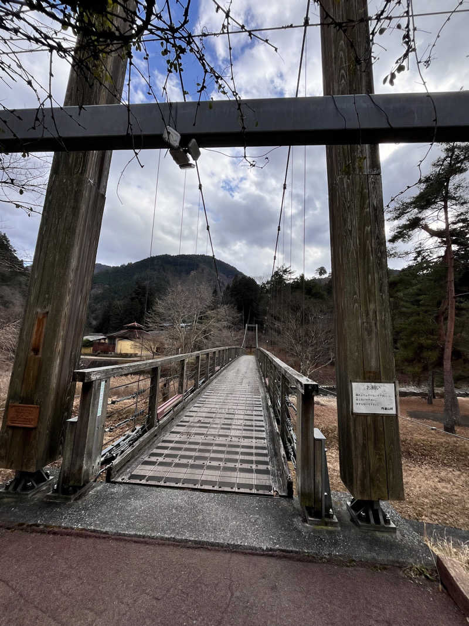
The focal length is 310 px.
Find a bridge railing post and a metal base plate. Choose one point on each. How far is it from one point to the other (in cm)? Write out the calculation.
Bridge railing post: pixel (305, 448), depth ≈ 244.8 cm
Metal base plate: pixel (369, 515), depth ≈ 233.7 cm
Gap in the image plane ≈ 64.1 cm
Depth gap = 244.8 − 233.7 = 11.1 cm
Total distance = √(gap in the image plane² + depth gap²) = √(64.1² + 11.1²) = 65.1 cm
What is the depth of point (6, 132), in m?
2.56
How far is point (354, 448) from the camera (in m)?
2.45
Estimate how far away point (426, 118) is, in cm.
227.4
